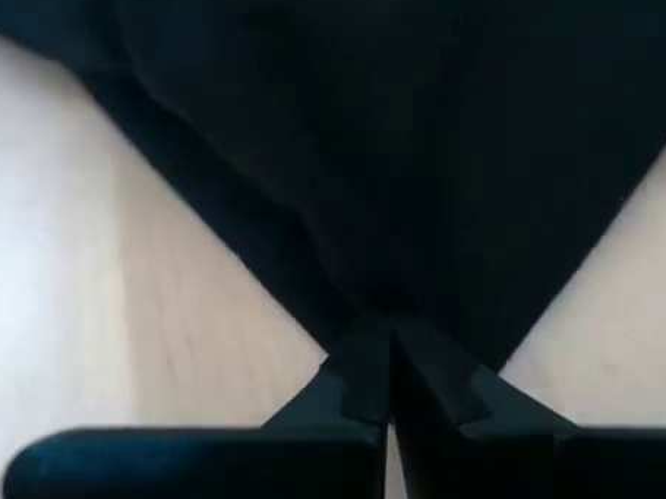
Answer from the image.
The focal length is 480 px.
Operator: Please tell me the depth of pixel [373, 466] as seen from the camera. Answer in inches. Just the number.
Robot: 1.4
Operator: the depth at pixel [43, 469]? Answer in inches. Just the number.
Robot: 1.4
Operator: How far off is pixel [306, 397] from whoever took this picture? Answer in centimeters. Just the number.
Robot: 6.4
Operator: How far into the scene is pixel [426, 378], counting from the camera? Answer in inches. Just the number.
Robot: 2.8
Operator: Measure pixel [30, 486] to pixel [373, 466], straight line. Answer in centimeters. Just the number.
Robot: 2.6
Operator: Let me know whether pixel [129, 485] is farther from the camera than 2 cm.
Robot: Yes.
